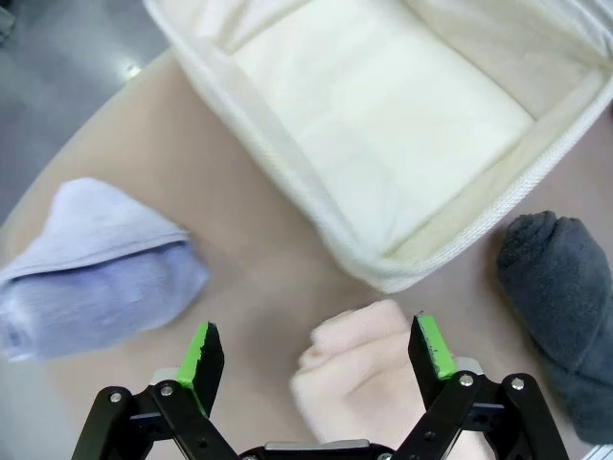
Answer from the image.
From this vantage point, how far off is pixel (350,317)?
22.3 cm
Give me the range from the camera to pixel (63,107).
154.0 cm
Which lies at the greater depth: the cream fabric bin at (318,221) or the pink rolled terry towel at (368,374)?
the pink rolled terry towel
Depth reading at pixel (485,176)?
24.3 cm
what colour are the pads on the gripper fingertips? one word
Green
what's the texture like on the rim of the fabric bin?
The rim has a woven, ribbed-looking texture.
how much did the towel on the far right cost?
Can't tell, the photo doesn't show its price.
